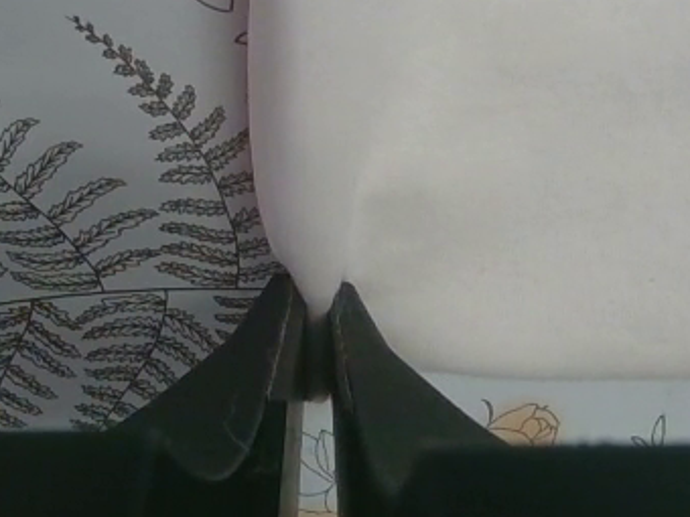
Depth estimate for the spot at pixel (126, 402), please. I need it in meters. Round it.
0.16
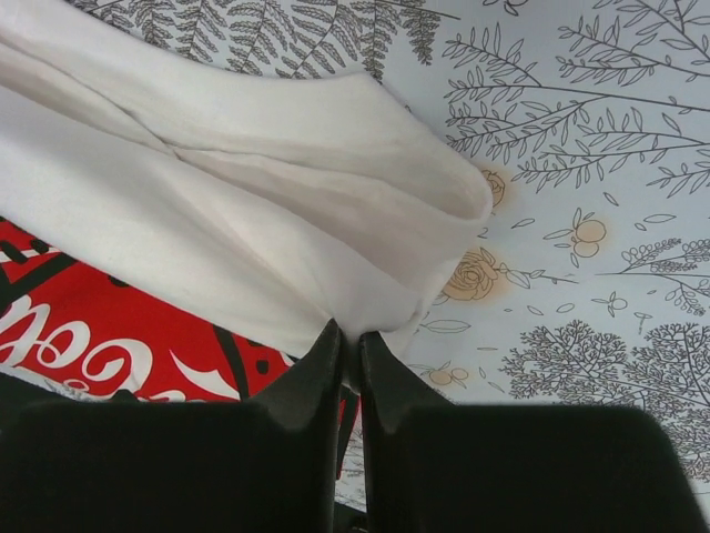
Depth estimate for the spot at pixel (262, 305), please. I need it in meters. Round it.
0.15
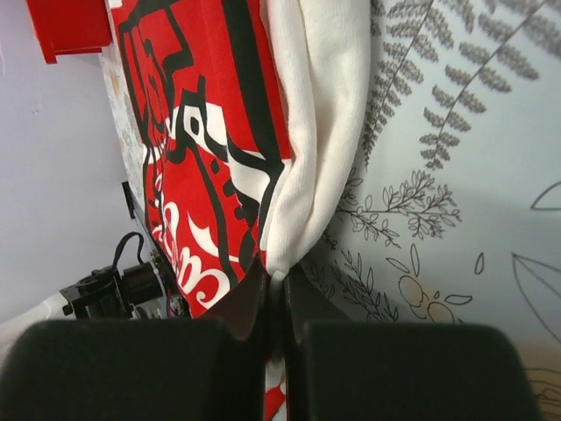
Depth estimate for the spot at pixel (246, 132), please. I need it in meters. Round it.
0.11
